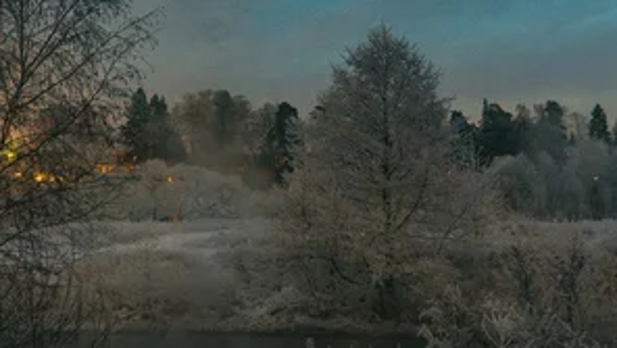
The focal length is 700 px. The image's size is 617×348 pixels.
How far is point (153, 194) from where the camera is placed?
132 ft

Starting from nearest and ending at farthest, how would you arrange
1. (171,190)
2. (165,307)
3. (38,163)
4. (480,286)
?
(38,163) < (480,286) < (165,307) < (171,190)

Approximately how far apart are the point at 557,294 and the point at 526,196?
31.7 meters

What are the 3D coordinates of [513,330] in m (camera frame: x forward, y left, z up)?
(6.38, -1.87, -1.41)

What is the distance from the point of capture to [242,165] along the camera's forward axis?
167 feet

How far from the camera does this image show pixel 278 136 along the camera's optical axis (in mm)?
41244

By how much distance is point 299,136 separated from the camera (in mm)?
25846

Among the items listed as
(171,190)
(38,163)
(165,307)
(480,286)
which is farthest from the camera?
(171,190)

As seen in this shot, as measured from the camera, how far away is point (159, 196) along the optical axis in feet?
139

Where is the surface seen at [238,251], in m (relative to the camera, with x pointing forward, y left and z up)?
(26.53, 2.57, -2.84)

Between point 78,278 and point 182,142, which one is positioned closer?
point 78,278

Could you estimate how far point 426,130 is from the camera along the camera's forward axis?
23.2 m

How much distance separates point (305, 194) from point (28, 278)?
1668 cm

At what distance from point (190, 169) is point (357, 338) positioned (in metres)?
27.0

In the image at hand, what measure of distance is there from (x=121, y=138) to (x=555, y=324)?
5.26m

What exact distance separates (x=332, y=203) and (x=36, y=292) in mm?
15602

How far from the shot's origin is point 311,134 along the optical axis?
80.6 ft

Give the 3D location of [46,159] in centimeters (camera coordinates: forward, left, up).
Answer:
(790, 290, 18)

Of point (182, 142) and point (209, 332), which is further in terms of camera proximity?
point (182, 142)

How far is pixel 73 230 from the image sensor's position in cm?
799

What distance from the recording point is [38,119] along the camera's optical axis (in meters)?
8.00

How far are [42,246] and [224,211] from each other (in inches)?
1334

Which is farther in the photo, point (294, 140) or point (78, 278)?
point (294, 140)
